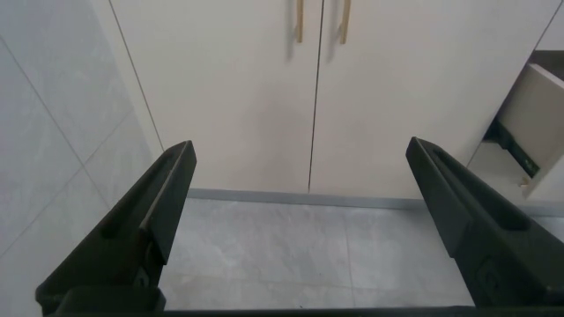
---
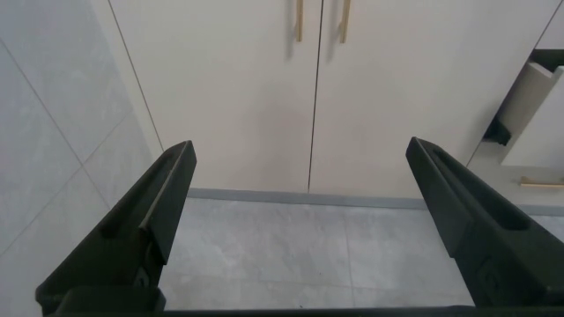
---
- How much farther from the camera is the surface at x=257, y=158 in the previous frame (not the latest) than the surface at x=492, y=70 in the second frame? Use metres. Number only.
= 0.221
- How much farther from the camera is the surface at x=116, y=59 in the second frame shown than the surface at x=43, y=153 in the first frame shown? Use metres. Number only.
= 0.173
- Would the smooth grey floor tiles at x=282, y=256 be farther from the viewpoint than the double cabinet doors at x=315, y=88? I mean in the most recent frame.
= yes
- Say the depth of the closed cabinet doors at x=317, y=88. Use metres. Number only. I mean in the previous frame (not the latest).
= 0.659
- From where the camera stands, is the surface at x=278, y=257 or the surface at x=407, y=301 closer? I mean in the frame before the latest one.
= surface at x=407, y=301
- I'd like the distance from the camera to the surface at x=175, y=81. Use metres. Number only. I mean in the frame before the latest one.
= 0.670
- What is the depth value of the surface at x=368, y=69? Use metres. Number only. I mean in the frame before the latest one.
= 0.618
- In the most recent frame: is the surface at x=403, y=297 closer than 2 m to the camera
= yes
